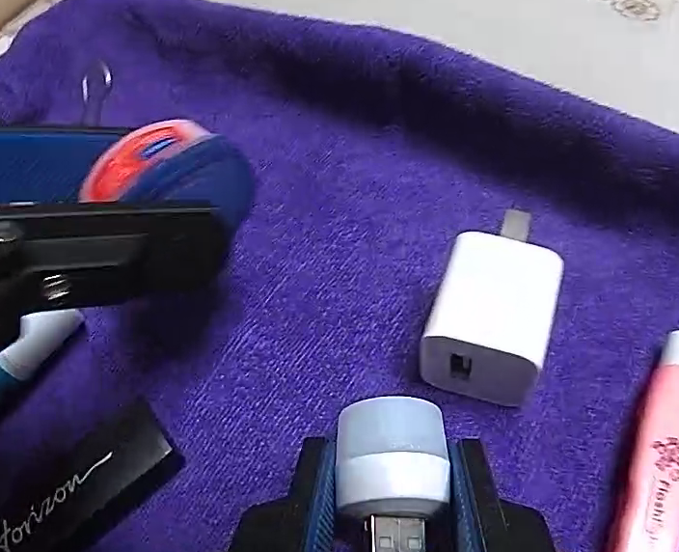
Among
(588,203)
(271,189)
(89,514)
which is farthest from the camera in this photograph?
(271,189)

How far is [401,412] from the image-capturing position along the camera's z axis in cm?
11.3

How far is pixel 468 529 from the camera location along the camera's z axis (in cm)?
8.8

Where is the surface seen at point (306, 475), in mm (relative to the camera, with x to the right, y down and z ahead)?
(-7, 37, 106)

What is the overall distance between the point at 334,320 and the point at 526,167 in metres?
0.068

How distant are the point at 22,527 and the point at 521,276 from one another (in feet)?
0.430

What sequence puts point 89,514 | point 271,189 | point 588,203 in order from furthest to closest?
point 271,189 → point 588,203 → point 89,514

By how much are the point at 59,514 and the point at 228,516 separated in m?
0.042

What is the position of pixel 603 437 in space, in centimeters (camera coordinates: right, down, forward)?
(6.0, 3.7, 12.4)

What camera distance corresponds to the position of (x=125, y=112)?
0.219 m

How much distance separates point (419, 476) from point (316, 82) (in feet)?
0.433

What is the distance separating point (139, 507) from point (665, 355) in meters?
0.133

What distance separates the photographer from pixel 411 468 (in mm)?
106

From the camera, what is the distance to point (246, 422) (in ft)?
0.463

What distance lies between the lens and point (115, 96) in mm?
225

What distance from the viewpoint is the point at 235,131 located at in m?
0.203

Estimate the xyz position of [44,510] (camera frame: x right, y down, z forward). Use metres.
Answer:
(-0.072, 0.055, 0.122)

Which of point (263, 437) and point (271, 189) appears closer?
point (263, 437)

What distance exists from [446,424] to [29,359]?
0.364 feet

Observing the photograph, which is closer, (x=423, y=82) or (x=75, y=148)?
(x=75, y=148)

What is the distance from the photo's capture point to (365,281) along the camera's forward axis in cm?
15.9

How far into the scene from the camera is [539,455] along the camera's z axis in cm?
12.5

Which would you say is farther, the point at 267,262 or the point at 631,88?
the point at 631,88
